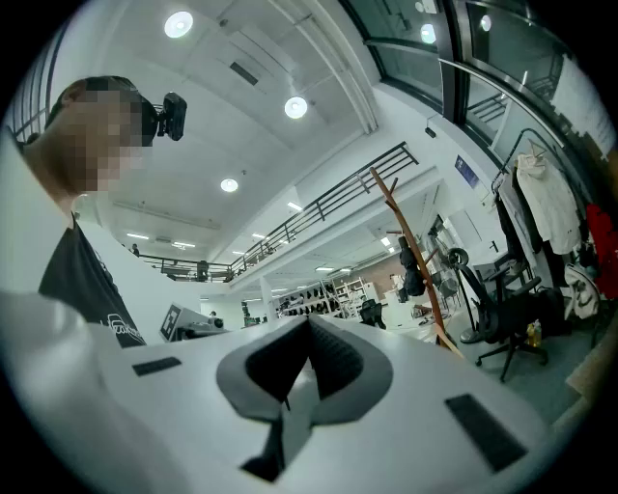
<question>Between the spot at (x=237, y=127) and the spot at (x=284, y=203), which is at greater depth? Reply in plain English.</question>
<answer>The farther one is the spot at (x=284, y=203).</answer>
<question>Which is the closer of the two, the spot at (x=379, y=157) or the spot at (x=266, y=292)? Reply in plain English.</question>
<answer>The spot at (x=379, y=157).</answer>
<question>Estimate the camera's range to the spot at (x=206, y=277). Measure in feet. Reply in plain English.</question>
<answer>That's 17.3 ft.</answer>
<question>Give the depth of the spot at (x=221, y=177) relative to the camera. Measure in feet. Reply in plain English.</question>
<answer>It's roughly 14.1 ft from the lens.</answer>
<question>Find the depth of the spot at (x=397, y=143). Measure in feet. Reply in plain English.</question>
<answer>8.9 ft.</answer>
